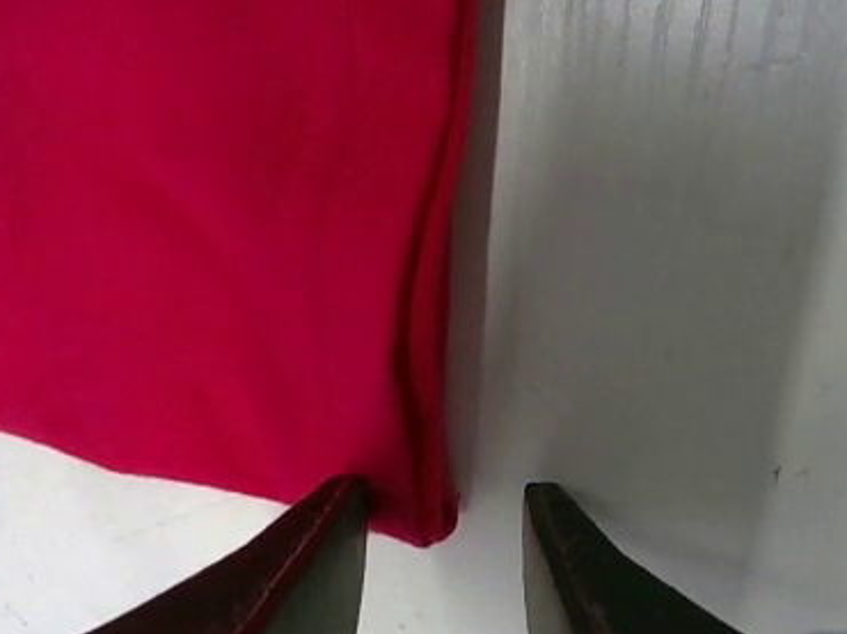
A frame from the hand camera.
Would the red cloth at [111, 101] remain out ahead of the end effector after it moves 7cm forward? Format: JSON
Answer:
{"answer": false}
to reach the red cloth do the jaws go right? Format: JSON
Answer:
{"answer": false}
